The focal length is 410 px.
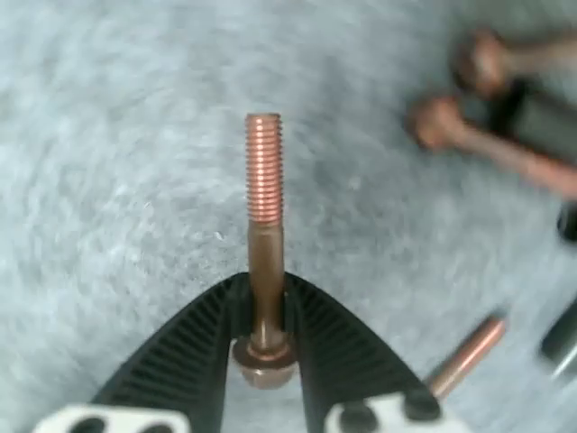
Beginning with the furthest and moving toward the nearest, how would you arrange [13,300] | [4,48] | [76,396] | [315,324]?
[76,396], [13,300], [4,48], [315,324]

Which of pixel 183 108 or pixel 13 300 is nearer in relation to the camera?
pixel 183 108

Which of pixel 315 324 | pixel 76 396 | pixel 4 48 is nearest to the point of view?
pixel 315 324

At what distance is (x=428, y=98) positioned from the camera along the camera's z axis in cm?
14.9

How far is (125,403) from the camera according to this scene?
0.258 feet

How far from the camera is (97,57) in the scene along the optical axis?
0.136 metres

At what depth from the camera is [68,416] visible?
7.3 centimetres

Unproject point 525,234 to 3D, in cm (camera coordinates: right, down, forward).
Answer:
(10.1, 0.7, 17.3)

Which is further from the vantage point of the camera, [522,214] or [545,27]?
[522,214]

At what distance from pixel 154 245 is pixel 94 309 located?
0.040 metres

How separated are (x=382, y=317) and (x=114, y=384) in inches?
5.09

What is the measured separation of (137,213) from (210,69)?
2.40 inches

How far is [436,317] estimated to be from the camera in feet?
0.614

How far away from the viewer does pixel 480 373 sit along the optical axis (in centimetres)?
20.2

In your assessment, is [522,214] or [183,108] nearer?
[183,108]

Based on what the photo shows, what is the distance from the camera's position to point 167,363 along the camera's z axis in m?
0.090

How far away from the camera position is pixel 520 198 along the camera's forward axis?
0.547 feet

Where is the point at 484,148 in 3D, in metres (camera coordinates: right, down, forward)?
(0.071, -0.024, 0.146)

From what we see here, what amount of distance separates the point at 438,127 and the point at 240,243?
0.281 ft

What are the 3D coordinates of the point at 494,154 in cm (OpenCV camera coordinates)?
(7.5, -2.2, 14.8)

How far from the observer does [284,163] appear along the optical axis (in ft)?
0.505

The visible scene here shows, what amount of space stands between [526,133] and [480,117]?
0.73 inches

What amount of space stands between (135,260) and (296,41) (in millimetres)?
104
